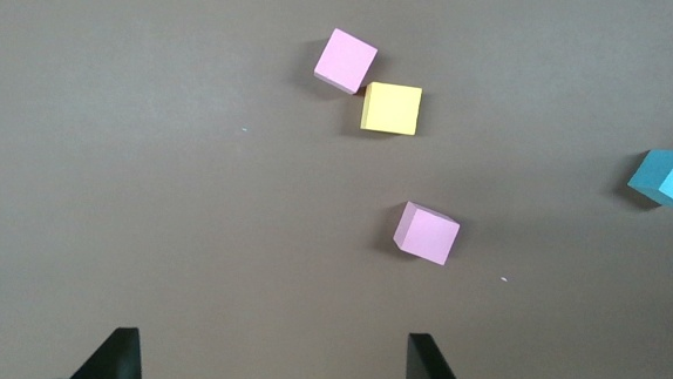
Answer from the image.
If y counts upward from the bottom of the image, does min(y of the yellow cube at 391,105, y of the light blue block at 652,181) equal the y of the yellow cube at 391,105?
No.

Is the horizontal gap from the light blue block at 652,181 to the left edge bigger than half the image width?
Yes.

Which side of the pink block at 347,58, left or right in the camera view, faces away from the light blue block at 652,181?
Left.

